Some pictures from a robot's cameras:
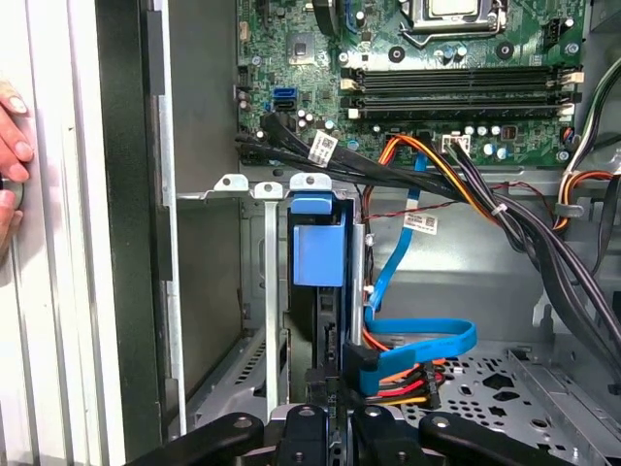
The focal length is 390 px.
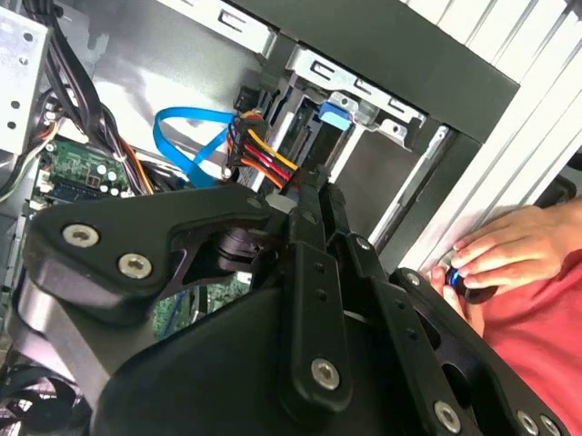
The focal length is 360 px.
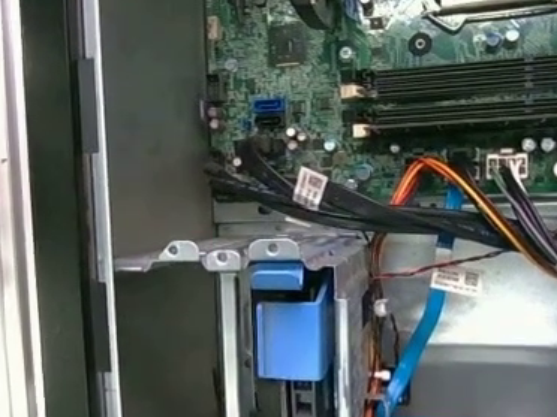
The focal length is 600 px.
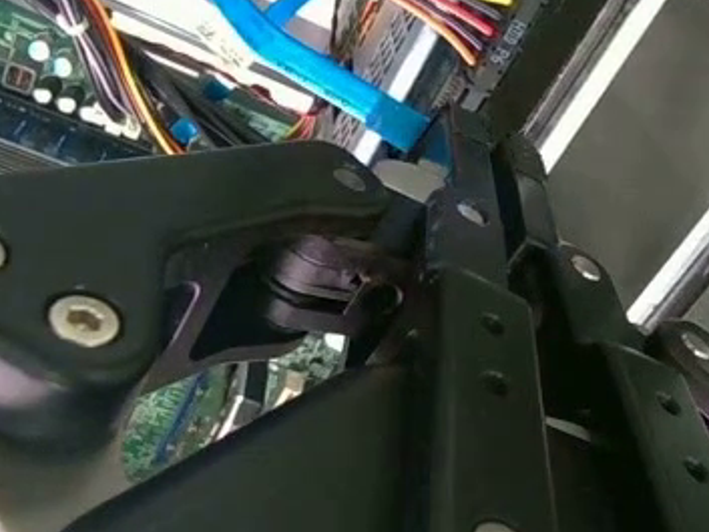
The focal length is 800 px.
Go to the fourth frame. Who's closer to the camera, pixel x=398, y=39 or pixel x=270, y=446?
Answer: Pixel x=270, y=446 is closer to the camera.
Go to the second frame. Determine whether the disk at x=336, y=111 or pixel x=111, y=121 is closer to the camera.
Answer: The disk at x=336, y=111.
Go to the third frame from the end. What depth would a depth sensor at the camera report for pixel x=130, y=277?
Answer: It's 6.9cm away.
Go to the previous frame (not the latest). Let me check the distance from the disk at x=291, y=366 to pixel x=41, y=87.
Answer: Around 12.7cm.
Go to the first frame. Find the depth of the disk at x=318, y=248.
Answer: Estimated at 16.4cm.
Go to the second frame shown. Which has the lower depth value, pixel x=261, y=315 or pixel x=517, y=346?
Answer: It's pixel x=261, y=315.
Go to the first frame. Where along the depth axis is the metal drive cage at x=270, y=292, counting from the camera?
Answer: Depth: 17.2cm.
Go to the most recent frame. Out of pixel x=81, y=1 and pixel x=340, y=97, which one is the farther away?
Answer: I'd go with pixel x=81, y=1.
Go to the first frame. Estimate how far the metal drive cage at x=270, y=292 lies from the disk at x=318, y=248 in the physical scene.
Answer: Best guess: 3.0cm.
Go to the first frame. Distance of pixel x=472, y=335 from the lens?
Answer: Close to 17.2cm.
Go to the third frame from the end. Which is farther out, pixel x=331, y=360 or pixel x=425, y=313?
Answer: pixel x=425, y=313
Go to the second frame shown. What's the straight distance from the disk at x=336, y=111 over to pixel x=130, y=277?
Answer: Approximately 15.3cm.
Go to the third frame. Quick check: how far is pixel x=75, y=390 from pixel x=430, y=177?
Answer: Close to 20.7cm.
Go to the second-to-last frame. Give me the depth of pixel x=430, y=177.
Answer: It's 31.8cm away.
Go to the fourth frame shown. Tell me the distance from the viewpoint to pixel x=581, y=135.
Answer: Maybe 30.1cm.
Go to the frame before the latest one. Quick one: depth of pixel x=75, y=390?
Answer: The camera is 20.1cm from pixel x=75, y=390.
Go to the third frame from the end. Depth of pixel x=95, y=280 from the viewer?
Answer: Maybe 6.5cm.
